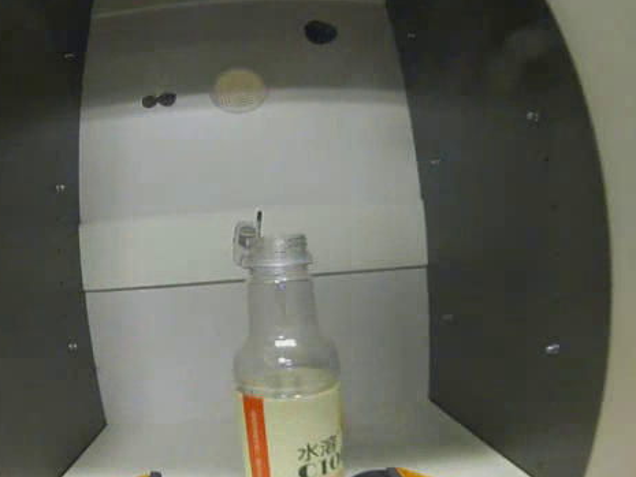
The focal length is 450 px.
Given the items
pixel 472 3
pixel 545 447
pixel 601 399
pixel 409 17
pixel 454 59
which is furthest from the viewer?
pixel 409 17

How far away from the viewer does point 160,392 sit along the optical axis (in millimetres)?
395

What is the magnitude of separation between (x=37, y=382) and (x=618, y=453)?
392 millimetres

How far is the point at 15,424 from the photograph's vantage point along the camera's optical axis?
217 millimetres

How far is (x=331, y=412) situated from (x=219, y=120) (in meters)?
0.34

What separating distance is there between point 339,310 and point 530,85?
0.29 metres

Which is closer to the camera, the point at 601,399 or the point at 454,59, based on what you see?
the point at 601,399

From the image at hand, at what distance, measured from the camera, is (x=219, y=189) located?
0.42 metres

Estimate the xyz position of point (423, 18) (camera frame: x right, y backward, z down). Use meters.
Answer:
(0.110, -0.381, -0.258)

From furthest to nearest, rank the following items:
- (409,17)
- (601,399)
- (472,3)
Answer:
(409,17)
(472,3)
(601,399)

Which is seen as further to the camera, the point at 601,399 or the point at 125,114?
the point at 125,114

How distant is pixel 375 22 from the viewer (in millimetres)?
469

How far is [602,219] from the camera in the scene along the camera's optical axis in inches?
7.71

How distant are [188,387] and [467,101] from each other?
0.40 m

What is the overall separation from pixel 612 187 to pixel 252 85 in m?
0.37

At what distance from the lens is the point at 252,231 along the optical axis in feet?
1.36

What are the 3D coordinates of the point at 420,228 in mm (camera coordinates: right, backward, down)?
(106, -439, -13)

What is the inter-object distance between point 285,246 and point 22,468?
25.4 centimetres

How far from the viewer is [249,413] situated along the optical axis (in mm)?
221

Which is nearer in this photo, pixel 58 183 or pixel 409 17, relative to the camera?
pixel 58 183

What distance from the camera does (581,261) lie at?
0.21 m

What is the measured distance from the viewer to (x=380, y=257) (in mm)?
429

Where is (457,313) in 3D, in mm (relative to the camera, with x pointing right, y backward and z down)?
(128, -374, 75)
